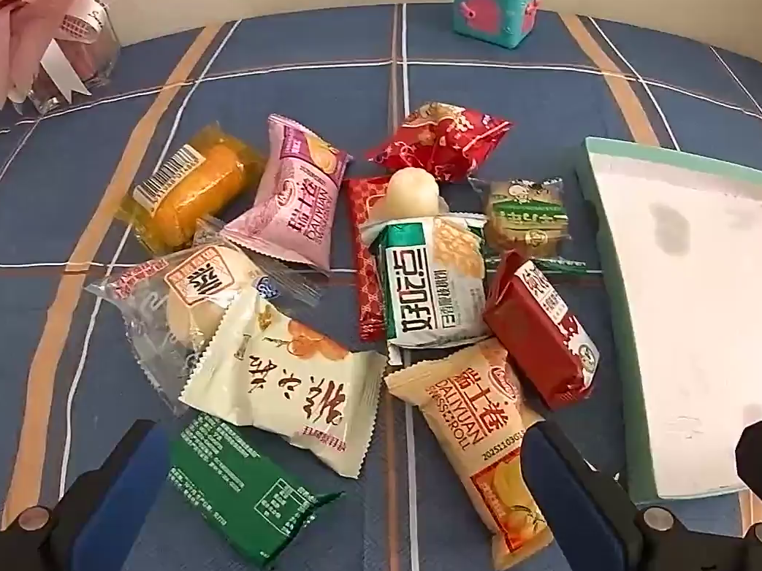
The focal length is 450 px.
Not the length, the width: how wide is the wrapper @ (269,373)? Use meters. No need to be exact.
I'd estimate 0.05 m.

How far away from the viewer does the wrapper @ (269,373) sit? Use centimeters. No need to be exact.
I'd say 21 cm.

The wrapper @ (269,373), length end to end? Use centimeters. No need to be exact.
That's around 9 cm.

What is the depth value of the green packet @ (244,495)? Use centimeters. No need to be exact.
Somewhere near 18 cm.

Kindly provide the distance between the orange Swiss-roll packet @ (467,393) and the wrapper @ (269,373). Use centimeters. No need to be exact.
They're about 9 cm apart.

